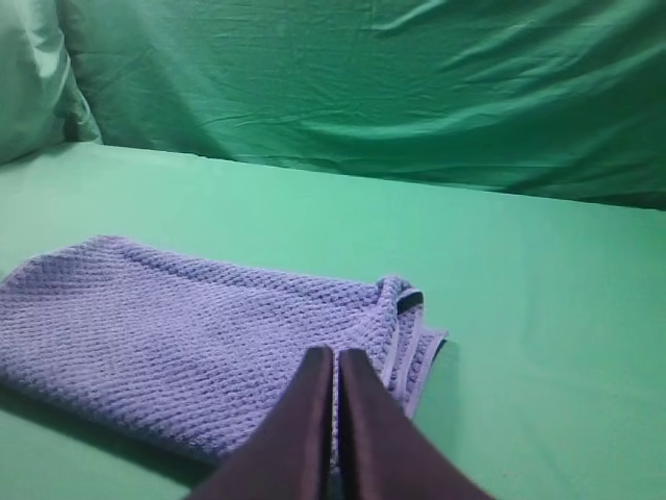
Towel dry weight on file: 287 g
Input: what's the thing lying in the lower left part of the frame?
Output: a folded purple-blue towel
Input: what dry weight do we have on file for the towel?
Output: 287 g
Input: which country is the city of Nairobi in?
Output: Kenya
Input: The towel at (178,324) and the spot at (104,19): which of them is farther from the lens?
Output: the spot at (104,19)
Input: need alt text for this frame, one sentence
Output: A gripper reaches in over a folded purplish towel on a green surface with a green cloth backdrop.
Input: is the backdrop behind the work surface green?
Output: Yes, the backdrop is green.
